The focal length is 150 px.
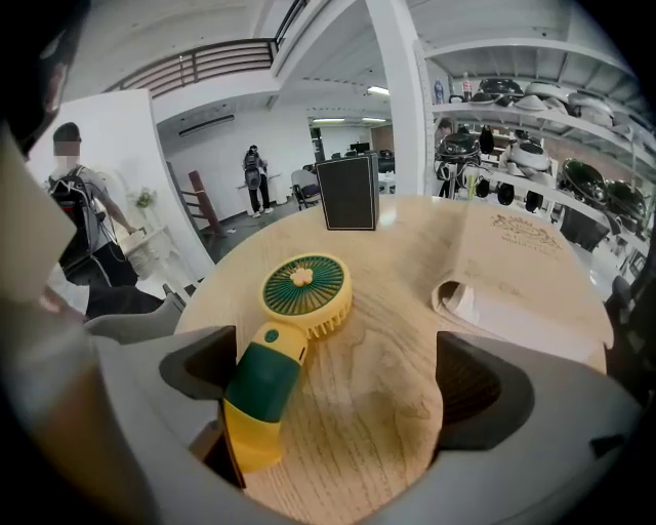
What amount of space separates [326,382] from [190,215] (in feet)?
6.450

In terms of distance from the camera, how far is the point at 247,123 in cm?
268.7

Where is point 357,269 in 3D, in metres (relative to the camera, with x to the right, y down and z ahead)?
(0.034, 0.011, 0.186)

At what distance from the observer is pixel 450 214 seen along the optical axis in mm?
265

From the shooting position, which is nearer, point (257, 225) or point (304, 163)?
point (257, 225)

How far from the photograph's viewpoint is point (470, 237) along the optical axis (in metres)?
0.121

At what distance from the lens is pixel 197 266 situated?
135.9cm

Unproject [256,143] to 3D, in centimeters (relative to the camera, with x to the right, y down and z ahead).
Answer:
(-172.5, -278.4, 301.4)

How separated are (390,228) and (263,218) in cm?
333.2

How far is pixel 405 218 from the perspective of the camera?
277 millimetres

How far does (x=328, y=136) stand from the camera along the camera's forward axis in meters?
4.354

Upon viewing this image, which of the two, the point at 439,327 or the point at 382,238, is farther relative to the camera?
the point at 382,238

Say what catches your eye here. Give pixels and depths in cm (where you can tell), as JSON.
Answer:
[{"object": "black open box", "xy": [346, 193], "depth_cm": 22.9}, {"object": "open booklet", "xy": [523, 276]}]

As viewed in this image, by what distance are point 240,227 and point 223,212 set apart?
3.271 feet

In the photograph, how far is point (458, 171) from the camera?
2.567ft

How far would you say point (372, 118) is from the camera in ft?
13.525

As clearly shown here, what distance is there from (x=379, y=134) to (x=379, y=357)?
704.8 cm

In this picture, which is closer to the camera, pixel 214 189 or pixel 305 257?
pixel 305 257
